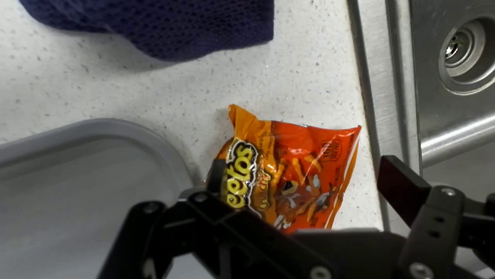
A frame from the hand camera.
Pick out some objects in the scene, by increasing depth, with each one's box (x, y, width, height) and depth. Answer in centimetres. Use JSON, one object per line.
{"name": "dark blue cloth", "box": [20, 0, 254, 61], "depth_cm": 15.5}
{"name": "orange Cheetos bag", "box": [217, 105, 144, 128], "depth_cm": 20.3}
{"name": "gray plastic tray", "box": [0, 119, 193, 160], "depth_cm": 22.7}
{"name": "stainless steel sink", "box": [348, 0, 147, 201], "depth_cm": 38.1}

